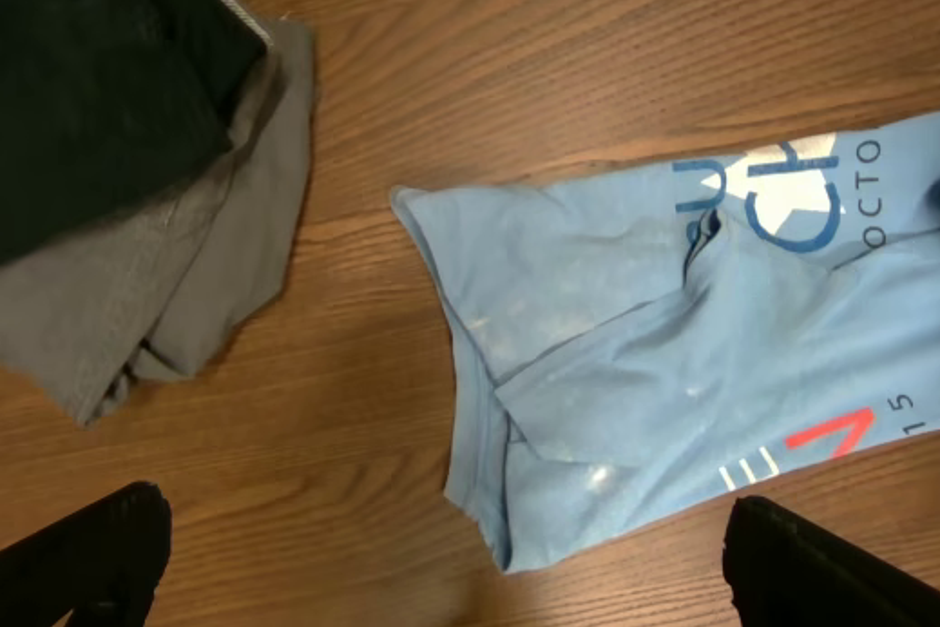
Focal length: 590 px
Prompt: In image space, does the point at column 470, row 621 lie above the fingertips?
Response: No.

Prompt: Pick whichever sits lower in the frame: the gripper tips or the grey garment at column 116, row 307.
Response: In the frame, the gripper tips appear lower than the grey garment at column 116, row 307.

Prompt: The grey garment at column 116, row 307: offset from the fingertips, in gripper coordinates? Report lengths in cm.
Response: The TCP reaches the grey garment at column 116, row 307 after a tool-frame translation of 17.5 cm to the left, 6.2 cm down and 20.4 cm forward.

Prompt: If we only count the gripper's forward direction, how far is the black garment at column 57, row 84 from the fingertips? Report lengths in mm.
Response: The black garment at column 57, row 84 is 200 mm ahead.

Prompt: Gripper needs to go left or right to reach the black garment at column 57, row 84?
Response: Easy: left.

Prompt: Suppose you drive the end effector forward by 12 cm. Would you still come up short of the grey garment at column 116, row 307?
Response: yes

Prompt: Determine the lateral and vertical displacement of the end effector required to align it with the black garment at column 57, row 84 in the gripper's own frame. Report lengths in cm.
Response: Move the gripper 17.2 cm to the left and 4.8 cm up.

